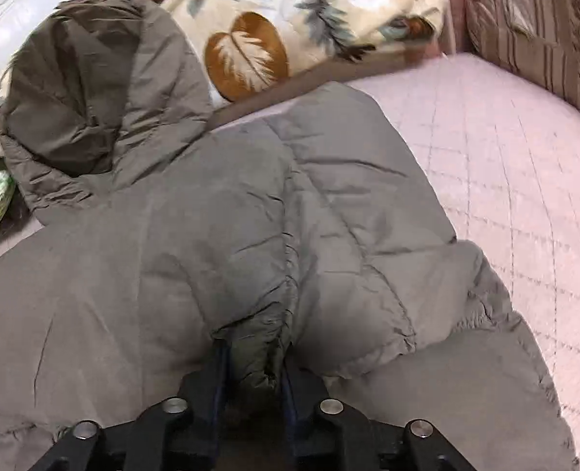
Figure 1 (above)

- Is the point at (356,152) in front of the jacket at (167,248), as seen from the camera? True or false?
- false
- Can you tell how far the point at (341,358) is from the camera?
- I'd say 10.6 cm.
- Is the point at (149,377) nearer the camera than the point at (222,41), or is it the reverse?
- The point at (149,377) is the nearer one.
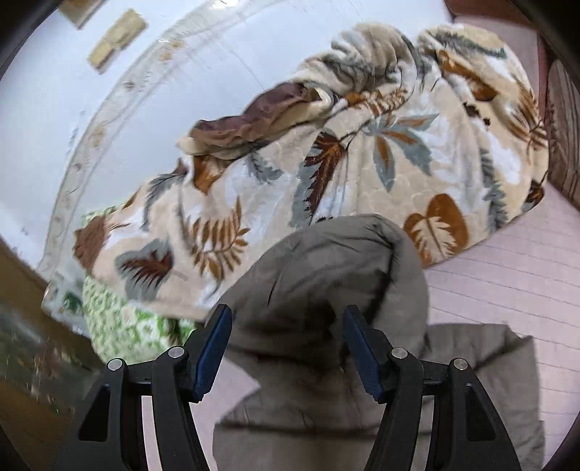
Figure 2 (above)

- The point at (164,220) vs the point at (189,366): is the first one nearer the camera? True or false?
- false
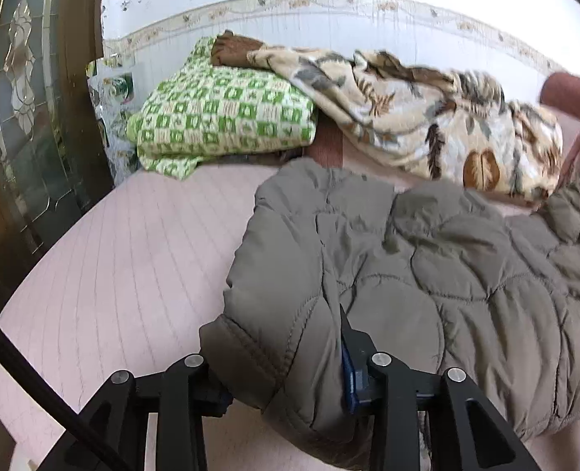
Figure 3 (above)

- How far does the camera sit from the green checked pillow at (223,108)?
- Approximately 51.9 cm.
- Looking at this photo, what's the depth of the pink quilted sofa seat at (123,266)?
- Close to 34.5 cm.
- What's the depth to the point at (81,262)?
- It's roughly 35.3 cm from the lens.
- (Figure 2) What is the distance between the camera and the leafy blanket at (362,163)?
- That's 27.7 cm.
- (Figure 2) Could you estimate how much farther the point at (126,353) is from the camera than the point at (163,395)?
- Approximately 34.5 cm.
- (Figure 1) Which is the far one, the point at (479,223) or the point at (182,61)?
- The point at (182,61) is further away.
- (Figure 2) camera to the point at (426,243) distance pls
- Somewhere near 28.7 cm.
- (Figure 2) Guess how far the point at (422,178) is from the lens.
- 25.4 cm.
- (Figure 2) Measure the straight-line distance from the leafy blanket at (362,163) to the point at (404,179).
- Roughly 6.2 cm in a straight line.
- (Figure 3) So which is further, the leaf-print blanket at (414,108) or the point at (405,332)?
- The leaf-print blanket at (414,108) is the more distant one.
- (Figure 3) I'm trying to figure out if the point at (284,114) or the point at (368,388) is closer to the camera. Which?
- Going with the point at (368,388).
